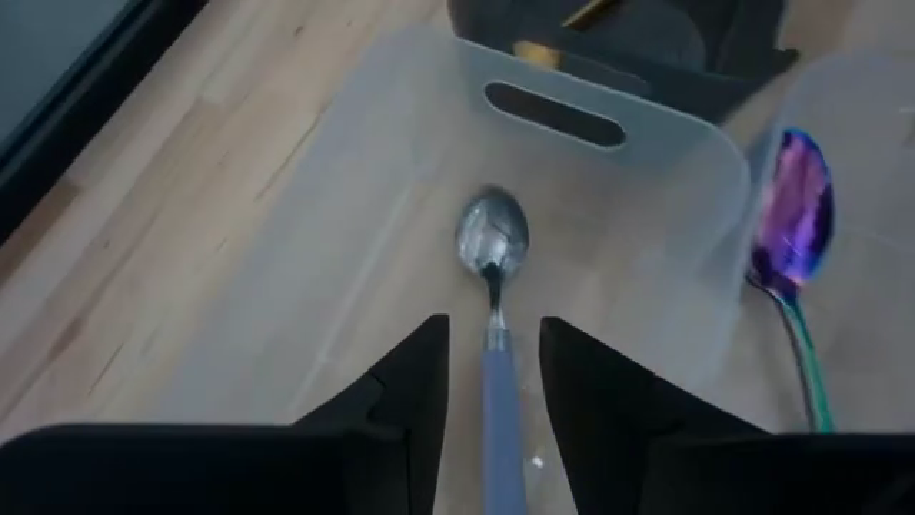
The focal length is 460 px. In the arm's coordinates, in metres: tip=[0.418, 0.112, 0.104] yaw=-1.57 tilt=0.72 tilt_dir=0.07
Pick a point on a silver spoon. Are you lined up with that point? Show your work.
Silver spoon: pixel (493, 249)
Spot straight below the gripper: (496, 387)
Error right in the image ≈ 0.000 m
Error up in the image ≈ 0.062 m
Image right, in the arm's axes = (cos(yaw), sin(yaw)) = (cos(-1.57), sin(-1.57)) = (0.001, -1.000)
Image up, in the arm's axes = (-sin(yaw), cos(yaw)) = (1.000, 0.001)
Move = error right × image right + error up × image up = 0.000 × (0.001, -1.000) + 0.062 × (1.000, 0.001) = (0.062, 0.000) m
Goal = tip + move = (0.418, 0.112) + (0.062, 0.000) = (0.480, 0.112) m
Distance to move = √(0.062² + 0.000²) = 0.062 m
Lined up (within 0.02 m)? 0.062 ≥ 0.02, so no
